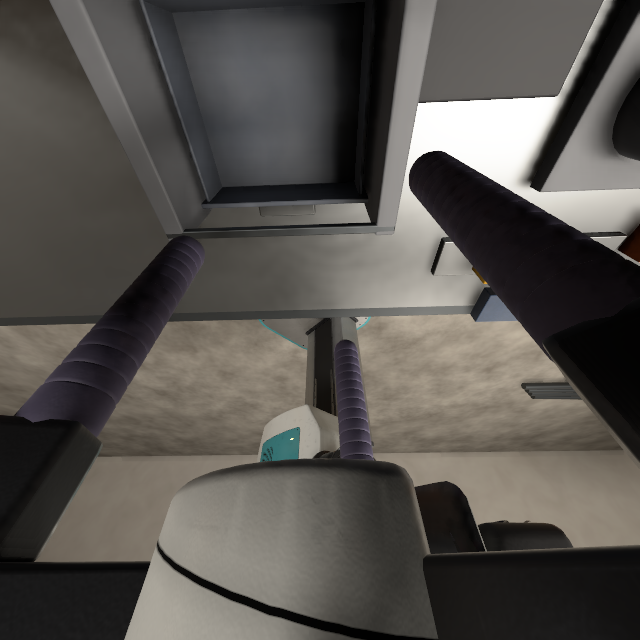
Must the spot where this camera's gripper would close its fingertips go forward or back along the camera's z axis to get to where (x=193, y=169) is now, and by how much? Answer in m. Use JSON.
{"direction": "forward", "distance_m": 0.094}

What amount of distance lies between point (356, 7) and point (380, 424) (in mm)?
3111

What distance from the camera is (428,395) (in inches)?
93.55

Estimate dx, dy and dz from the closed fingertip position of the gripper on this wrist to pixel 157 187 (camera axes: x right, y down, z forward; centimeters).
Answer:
(-12.3, -7.3, 5.0)

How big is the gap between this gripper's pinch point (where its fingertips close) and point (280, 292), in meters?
0.276

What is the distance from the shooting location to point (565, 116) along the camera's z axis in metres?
0.248

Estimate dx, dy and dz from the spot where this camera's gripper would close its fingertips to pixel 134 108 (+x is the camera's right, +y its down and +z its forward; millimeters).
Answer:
(-120, -109, 23)

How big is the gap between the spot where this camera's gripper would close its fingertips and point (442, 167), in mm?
74

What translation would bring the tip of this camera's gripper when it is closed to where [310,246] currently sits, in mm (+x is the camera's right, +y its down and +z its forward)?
(-12, -75, 210)

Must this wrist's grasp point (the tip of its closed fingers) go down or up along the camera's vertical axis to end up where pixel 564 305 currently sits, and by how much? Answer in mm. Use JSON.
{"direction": "down", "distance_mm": 26}

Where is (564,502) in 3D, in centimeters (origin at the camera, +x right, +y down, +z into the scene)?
(308.0, 229.9, 310.2)

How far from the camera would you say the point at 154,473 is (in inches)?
137.45

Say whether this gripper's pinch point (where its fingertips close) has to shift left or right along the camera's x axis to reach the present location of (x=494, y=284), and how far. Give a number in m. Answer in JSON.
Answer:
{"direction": "right", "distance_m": 0.038}

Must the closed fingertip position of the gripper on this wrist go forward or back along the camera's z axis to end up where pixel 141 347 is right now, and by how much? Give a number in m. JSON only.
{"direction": "back", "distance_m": 0.060}

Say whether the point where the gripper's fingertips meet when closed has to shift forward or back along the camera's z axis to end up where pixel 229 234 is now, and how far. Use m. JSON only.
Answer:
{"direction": "forward", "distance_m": 0.076}

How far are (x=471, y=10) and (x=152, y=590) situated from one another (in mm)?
347

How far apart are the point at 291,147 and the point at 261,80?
0.054 metres

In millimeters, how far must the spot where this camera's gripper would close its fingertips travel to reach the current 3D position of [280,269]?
248

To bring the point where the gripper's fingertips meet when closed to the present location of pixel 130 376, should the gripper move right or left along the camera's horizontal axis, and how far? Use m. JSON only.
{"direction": "left", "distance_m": 0.056}

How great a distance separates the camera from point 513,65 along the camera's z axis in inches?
8.27
